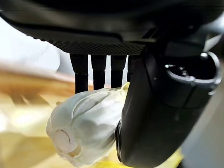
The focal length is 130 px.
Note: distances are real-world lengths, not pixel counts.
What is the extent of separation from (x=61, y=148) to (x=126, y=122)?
0.185ft

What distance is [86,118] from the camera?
86 mm

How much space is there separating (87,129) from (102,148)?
18 mm

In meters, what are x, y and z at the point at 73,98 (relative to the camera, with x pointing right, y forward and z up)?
(-0.029, 0.093, -0.011)

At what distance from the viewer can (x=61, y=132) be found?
8.9 cm

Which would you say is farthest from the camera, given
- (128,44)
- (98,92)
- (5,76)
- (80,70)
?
(5,76)

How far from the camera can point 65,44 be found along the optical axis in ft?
0.242

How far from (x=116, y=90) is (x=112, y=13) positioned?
70mm

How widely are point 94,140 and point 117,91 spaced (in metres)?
0.042

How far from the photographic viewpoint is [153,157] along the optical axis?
0.212 ft

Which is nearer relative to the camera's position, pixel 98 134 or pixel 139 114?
pixel 139 114

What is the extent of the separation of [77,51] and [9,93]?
0.188 m

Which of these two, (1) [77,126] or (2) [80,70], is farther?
(2) [80,70]

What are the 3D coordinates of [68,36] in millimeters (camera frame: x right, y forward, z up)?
(-22, 63, 24)

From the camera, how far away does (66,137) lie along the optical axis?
8.8 cm

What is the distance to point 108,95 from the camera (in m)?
0.101

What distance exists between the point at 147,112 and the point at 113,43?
40 millimetres

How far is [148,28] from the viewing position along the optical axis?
0.173 feet

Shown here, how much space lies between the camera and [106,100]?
0.096 metres

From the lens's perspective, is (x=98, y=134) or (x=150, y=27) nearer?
(x=150, y=27)

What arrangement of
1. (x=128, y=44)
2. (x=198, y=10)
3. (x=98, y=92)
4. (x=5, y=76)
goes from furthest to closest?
(x=5, y=76), (x=98, y=92), (x=128, y=44), (x=198, y=10)

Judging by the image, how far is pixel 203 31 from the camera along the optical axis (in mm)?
45

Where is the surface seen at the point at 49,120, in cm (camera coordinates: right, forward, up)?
(-4.7, 9.5, -2.8)
